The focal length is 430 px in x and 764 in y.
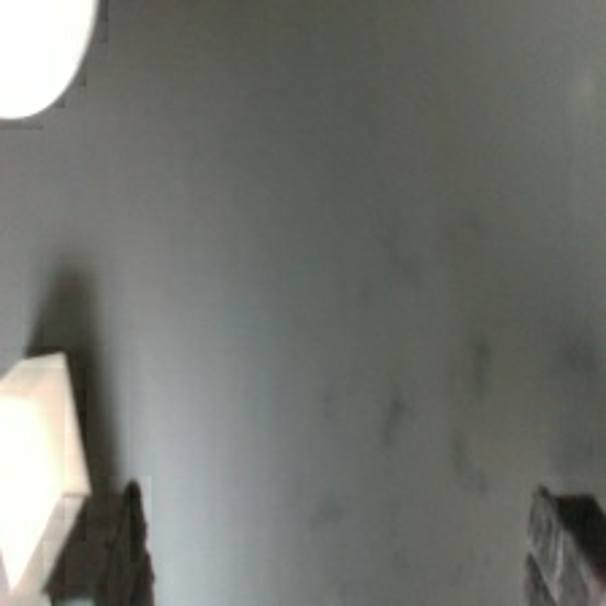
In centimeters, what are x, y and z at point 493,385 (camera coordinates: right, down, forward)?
(8.2, 2.2, 18.9)

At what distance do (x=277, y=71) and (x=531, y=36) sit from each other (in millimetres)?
99

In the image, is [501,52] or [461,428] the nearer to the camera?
[501,52]

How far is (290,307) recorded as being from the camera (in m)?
0.188

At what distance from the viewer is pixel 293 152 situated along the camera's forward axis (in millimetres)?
177

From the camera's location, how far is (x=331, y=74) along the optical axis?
0.563 feet

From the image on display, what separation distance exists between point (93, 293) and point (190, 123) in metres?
0.063

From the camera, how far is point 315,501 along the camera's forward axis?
0.666ft

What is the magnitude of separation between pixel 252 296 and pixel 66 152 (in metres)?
0.085

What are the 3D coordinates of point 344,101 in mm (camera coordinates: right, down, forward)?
(15, -45, 173)

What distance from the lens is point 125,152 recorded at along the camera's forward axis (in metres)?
0.180

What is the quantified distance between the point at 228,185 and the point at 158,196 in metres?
0.030

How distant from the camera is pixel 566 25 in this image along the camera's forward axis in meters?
0.165

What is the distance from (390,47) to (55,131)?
14.0 centimetres

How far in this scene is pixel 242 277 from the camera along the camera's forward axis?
7.36 inches

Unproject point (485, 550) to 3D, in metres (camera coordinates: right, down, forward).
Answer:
(0.084, 0.067, 0.202)

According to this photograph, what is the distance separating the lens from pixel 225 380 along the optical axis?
0.195m

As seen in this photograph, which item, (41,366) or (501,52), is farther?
(41,366)

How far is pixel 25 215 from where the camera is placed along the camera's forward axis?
0.187m

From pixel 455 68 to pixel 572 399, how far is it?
9.7cm

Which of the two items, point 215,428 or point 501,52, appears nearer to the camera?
point 501,52
